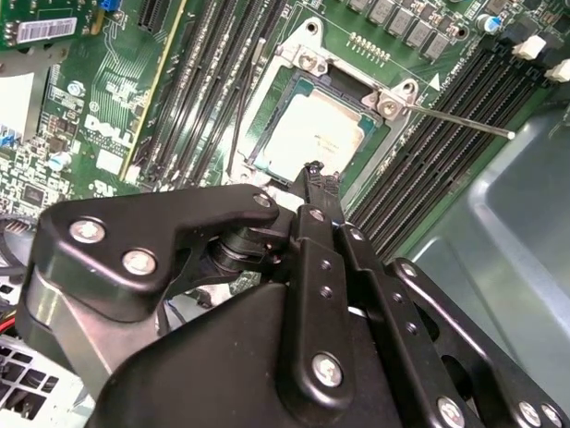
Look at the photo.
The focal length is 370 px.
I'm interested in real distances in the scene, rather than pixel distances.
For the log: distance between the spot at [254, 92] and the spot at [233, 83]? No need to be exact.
The actual distance between the spot at [254, 92] and the spot at [233, 83] is close to 1 centimeter.

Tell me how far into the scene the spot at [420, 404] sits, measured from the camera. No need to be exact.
The spot at [420, 404] is at a depth of 7 centimeters.

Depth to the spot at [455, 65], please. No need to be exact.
From the lens, the spot at [455, 65] is about 17 centimeters away.

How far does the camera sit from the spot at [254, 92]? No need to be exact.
The camera sees the spot at [254, 92] at a depth of 18 centimeters.

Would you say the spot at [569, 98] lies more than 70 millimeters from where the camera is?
yep

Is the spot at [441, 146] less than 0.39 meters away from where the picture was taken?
yep

